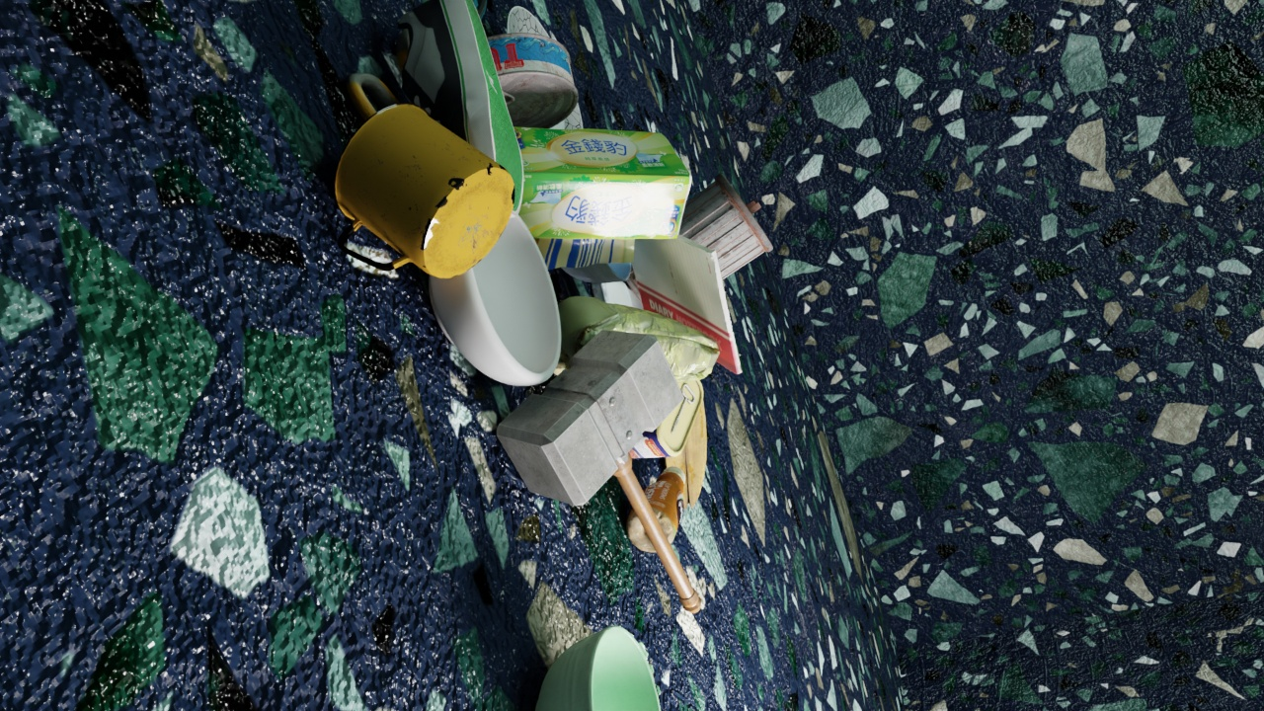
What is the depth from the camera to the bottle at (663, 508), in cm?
112.6
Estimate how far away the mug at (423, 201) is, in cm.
67.5
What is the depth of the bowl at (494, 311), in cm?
80.3
